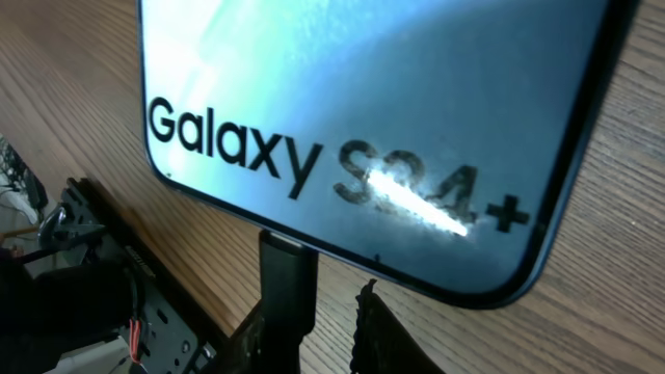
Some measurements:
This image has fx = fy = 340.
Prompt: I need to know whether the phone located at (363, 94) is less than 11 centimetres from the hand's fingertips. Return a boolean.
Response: true

